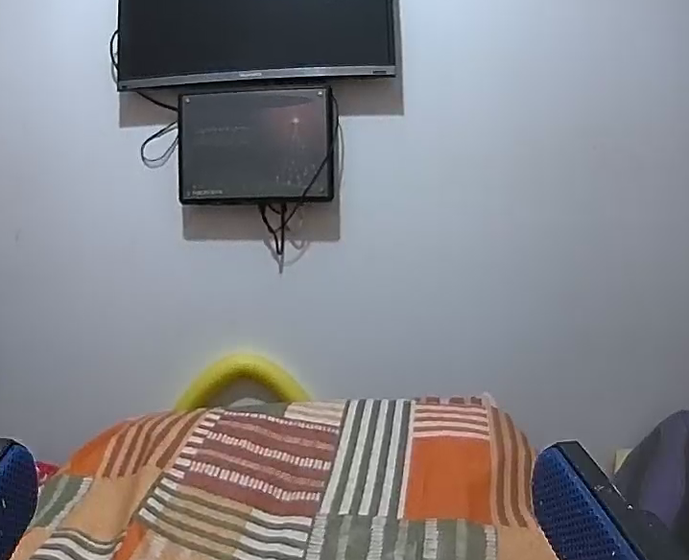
the point at (540, 311) camera distance - 1.6m
depth reading for the point at (390, 393) - 1.6m
dist the point at (323, 373) to the point at (540, 311) - 0.6m
